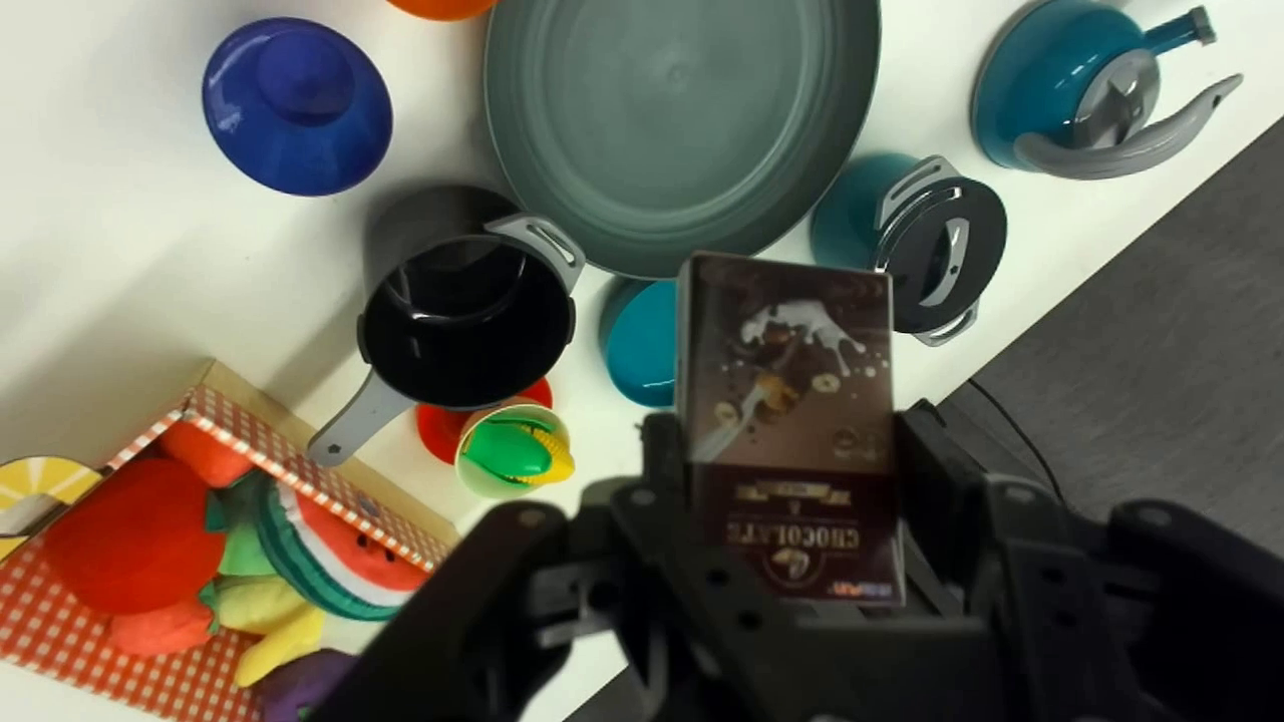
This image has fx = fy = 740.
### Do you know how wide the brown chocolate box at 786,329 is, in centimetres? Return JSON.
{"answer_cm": 4.5}

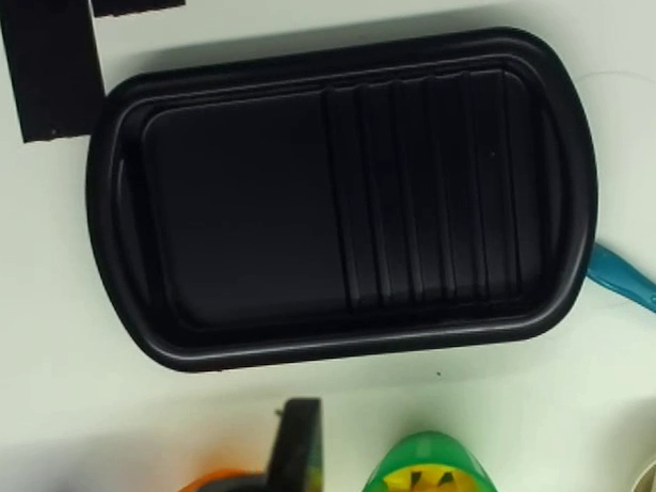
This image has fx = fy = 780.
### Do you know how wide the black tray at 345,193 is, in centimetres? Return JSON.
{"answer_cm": 15.3}

